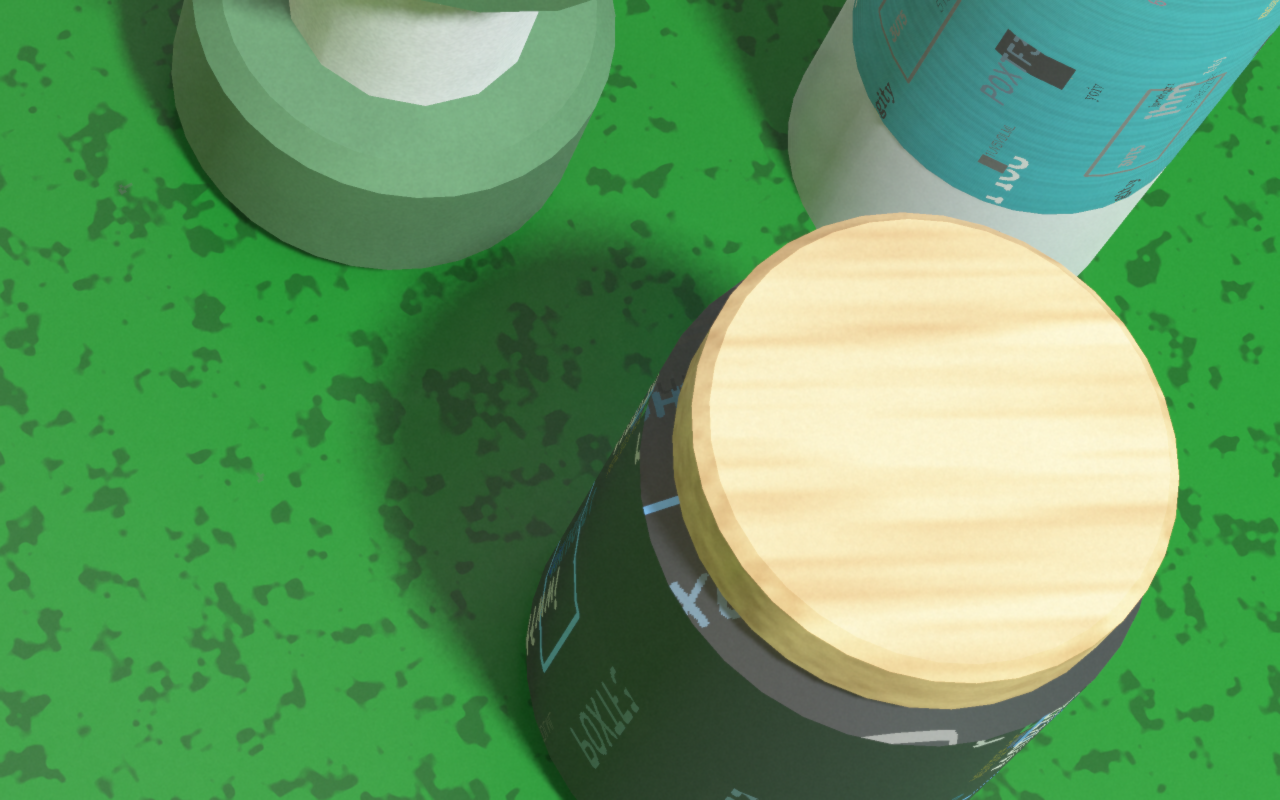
**Identify the one closer to the camera: pixel column 209, row 15 or pixel column 827, row 429.**
Pixel column 827, row 429 is nearer the lens.

**Nearer to camera: the jar at column 858, row 529, or pixel column 696, row 303?**
The jar at column 858, row 529 is closest.

**How far off is pixel column 1170, row 52 from whoever took this picture?**
About 0.563 m.

